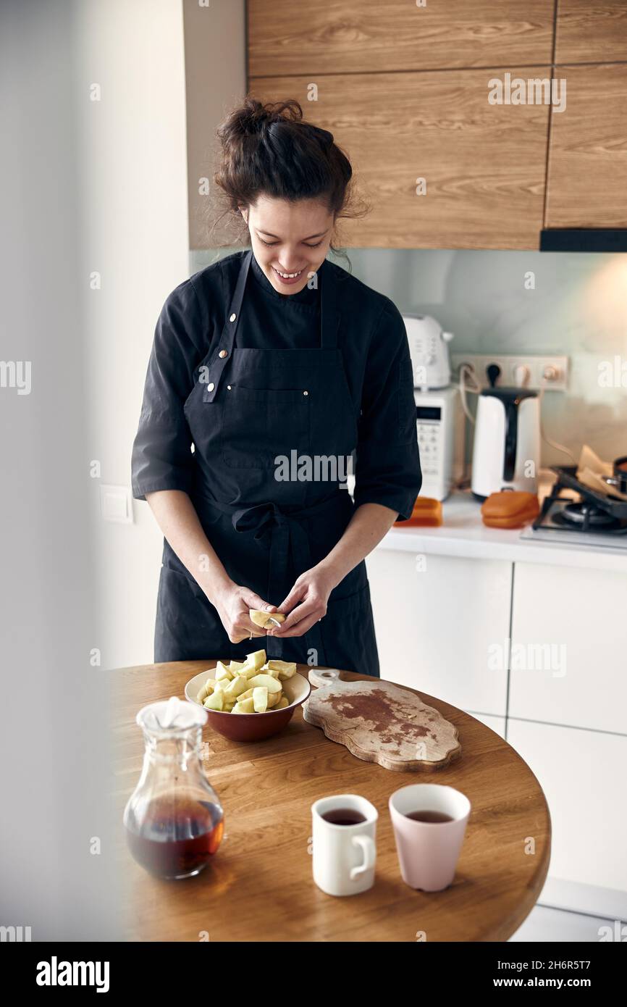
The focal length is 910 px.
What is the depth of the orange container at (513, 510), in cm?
218.8
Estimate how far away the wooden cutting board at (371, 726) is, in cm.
114.6
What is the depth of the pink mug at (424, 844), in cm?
84.6
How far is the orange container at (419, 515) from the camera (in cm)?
219.7
